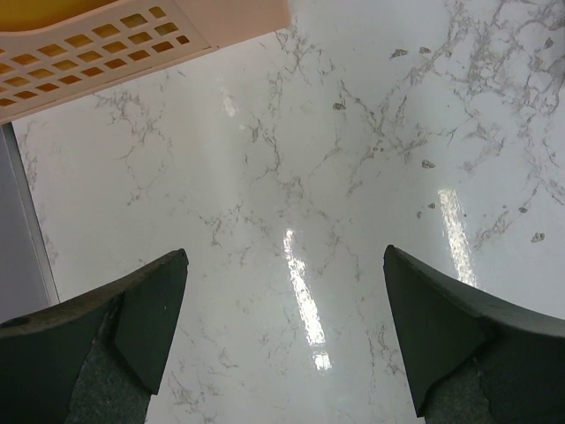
Estimate the camera's range to the spot at <312, 50>.

28.2 cm

Report the depth value at the spot at <68, 237>.

31.4 cm

The spot at <512, 297> is how far from the camera?

27.7 cm

What's the z-distance of the spot at <397, 132> from the camera?

27.9 cm

From this vantage point, how far off is the spot at <441, 186>?

27.8 cm

The spot at <397, 132> and the spot at <228, 335>: distance?

22.5 cm

Has the spot at <372, 393> got more than 60 cm of space between it and the camera? True or false?

false

